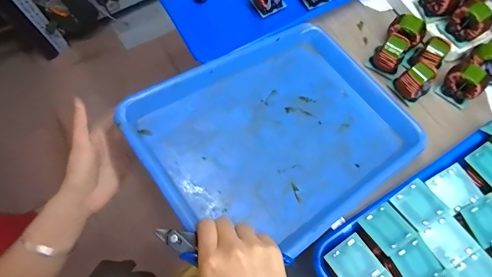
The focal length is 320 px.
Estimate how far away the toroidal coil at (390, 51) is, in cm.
46.6
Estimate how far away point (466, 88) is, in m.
0.43
